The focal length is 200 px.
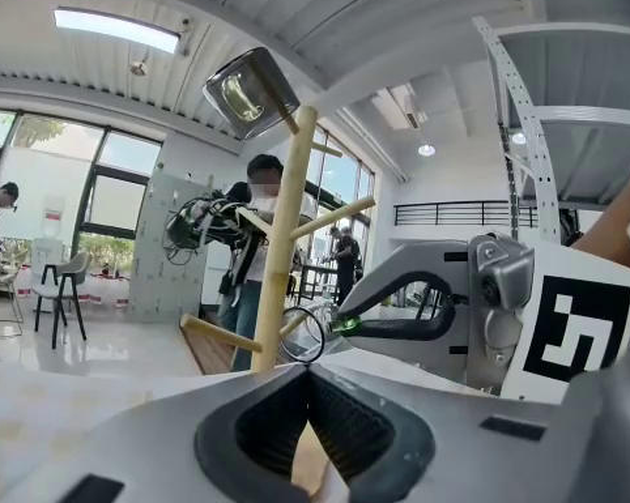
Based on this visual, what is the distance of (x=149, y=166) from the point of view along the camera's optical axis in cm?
234.9

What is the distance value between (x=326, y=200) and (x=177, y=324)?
14.129 feet

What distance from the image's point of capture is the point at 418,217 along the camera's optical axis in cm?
655.0

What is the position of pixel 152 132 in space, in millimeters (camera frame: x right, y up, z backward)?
(-2369, 1832, -2182)

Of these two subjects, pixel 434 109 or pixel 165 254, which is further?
pixel 434 109

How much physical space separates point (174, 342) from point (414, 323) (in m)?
2.292

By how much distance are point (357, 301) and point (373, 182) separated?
7.235 m

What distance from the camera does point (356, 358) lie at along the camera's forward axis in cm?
43.5

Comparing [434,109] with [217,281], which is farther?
[434,109]

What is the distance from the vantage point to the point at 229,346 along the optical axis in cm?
164.9

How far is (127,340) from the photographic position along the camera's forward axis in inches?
53.41

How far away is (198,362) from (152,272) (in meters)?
1.308

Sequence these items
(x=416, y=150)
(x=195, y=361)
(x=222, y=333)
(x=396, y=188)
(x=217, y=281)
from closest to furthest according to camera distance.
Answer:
1. (x=222, y=333)
2. (x=195, y=361)
3. (x=217, y=281)
4. (x=416, y=150)
5. (x=396, y=188)

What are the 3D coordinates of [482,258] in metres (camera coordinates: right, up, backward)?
(0.101, -0.002, -0.100)

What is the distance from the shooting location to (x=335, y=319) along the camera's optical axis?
0.534 feet

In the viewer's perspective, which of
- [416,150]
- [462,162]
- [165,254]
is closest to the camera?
[165,254]

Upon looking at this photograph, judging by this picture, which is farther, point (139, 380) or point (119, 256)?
point (119, 256)

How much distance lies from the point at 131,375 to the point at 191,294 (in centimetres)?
137.2

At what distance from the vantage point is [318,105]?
1865mm

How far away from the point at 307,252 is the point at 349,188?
2506 millimetres

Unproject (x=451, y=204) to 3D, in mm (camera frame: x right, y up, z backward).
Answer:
(4387, 1565, -5680)

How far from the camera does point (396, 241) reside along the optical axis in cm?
733.0

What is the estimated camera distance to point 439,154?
5793 millimetres
